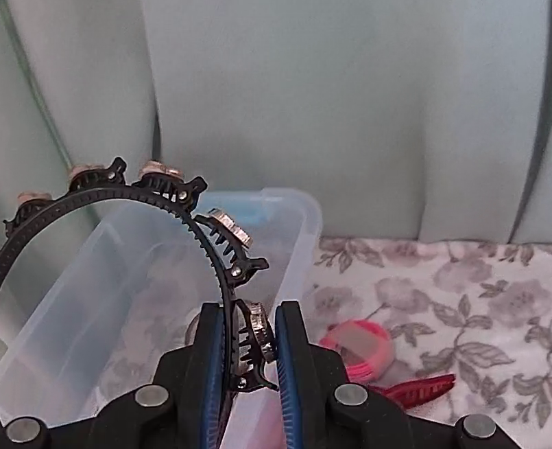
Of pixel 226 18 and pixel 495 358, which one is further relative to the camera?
pixel 495 358

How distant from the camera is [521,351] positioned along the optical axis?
0.35 m

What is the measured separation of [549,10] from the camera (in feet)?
0.76

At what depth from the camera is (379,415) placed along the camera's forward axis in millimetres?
73

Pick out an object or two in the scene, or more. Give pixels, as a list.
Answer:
- shared clear bin (292, 228)

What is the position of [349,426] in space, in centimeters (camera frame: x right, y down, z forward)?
(1.4, 3.9, 7.3)

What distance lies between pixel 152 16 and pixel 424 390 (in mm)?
389

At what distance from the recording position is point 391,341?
40.3cm

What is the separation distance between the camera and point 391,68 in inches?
12.69

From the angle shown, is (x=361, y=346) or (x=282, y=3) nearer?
(x=282, y=3)

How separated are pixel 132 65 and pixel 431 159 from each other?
0.974 ft

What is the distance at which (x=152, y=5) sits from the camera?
0.29 meters

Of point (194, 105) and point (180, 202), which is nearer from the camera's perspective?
point (180, 202)

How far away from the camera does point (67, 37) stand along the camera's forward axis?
0.32 metres

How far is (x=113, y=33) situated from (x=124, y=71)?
0.131 feet

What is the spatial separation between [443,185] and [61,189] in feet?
1.28

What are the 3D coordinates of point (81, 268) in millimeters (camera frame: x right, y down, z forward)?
(-172, 41, 347)

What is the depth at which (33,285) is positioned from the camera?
1.290 feet
